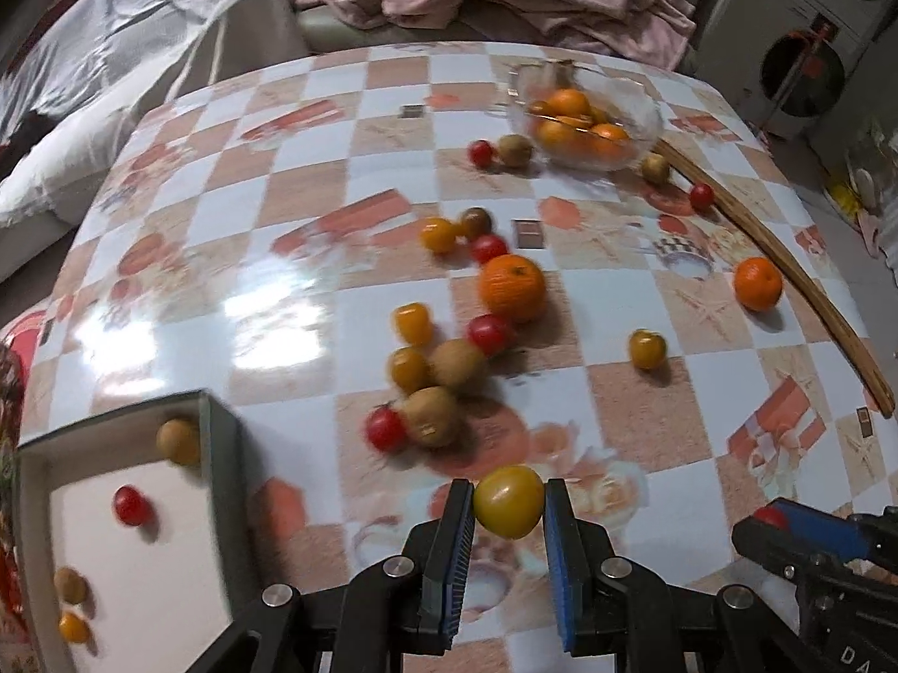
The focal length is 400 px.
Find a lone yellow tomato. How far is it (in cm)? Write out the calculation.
Position in the image: (646, 348)
Endpoints: (647, 330), (647, 372)
Size in pixels = 372 - 330 = 42 px
Physical size ≈ 2.3 cm
Distance from the camera = focal length · physical size / size in pixels = 400 · 2.3 / 42 = 21.9 cm
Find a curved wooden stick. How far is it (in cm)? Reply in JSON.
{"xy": [797, 283], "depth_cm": 26.3}
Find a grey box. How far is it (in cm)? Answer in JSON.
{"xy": [220, 464], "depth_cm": 14.4}
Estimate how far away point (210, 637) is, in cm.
12.7
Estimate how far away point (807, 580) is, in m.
0.10
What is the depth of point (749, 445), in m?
0.21
